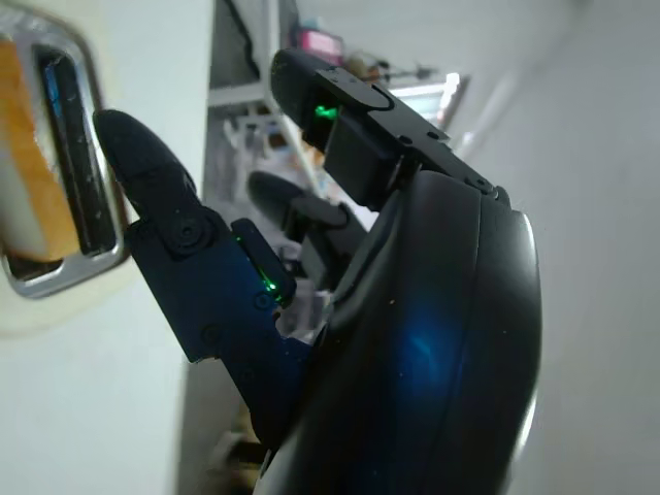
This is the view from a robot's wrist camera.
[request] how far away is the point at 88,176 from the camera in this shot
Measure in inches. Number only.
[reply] 8.3
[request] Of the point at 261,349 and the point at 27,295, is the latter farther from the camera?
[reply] Yep
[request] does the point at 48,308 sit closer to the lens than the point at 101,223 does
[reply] Yep
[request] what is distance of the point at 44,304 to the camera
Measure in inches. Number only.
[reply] 6.2
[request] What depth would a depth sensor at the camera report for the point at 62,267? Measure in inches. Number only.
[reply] 7.0
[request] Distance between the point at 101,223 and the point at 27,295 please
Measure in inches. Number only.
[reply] 3.0
